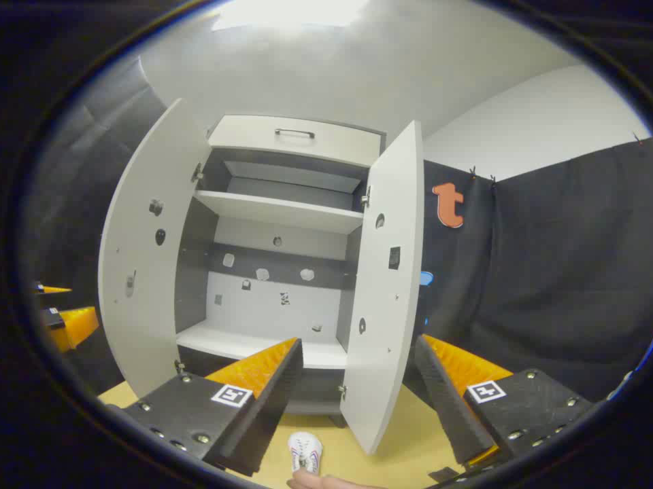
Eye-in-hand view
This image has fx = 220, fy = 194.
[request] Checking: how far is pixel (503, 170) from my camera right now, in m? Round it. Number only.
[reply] 1.00
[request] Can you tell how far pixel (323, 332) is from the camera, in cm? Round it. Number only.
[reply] 77
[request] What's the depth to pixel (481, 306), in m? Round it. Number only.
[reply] 0.92
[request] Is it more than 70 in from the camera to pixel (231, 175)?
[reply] No.
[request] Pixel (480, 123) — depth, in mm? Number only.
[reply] 1221
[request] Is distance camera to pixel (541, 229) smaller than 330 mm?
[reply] No.
